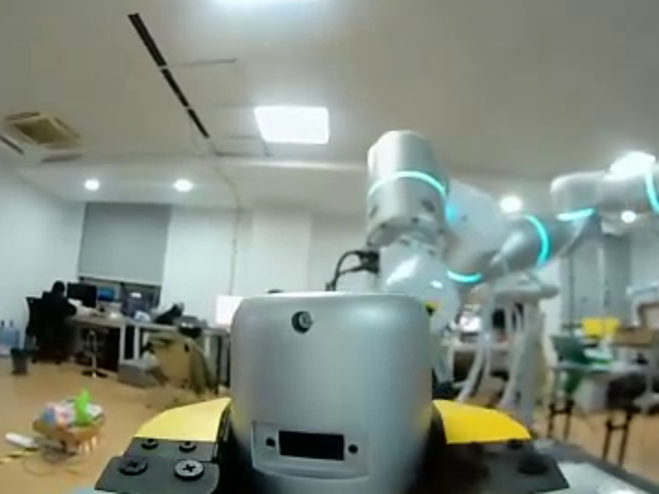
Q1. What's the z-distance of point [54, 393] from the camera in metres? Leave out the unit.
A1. 2.83

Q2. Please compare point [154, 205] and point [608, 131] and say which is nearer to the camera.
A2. point [608, 131]

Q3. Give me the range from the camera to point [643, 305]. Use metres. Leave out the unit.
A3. 3.18

